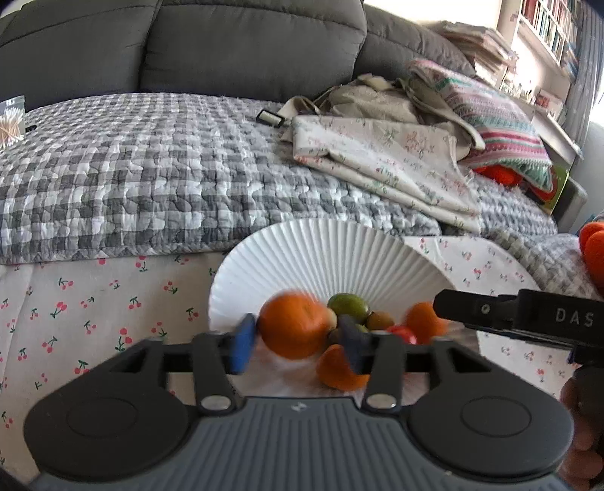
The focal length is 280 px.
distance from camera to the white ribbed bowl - 10 in
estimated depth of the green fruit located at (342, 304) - 9 in
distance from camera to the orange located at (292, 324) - 5 in
